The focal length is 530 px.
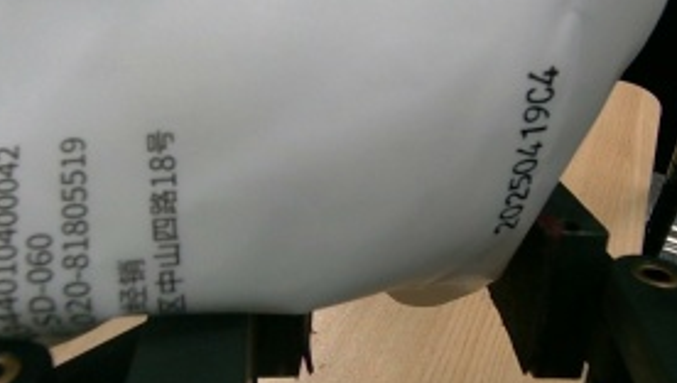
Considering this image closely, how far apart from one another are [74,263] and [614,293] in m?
0.065

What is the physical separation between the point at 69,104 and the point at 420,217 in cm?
4.0

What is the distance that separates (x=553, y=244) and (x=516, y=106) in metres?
0.021

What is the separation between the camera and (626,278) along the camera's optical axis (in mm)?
67

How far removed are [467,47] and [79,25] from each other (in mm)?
41

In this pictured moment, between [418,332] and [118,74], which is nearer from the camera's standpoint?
[118,74]

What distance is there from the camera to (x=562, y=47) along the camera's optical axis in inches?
2.32

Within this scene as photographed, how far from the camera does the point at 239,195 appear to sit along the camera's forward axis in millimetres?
57

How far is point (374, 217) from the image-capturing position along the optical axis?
6.1cm

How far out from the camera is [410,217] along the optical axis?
0.062 metres

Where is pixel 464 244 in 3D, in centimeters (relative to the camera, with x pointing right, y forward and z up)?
(1.6, 6.9, -0.7)

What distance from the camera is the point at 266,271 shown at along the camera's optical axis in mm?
61

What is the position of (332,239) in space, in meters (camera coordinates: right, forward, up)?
(-0.001, 0.061, -0.005)

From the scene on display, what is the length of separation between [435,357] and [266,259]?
0.152 meters

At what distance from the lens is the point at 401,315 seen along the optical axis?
0.690 ft

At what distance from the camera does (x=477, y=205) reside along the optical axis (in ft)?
0.213

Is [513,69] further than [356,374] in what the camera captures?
No

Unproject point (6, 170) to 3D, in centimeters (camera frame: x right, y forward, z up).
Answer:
(-3.5, 5.7, 0.2)

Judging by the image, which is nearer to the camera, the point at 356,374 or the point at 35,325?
the point at 35,325

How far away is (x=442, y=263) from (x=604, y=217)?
210 millimetres

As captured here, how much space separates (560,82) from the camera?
2.38 inches
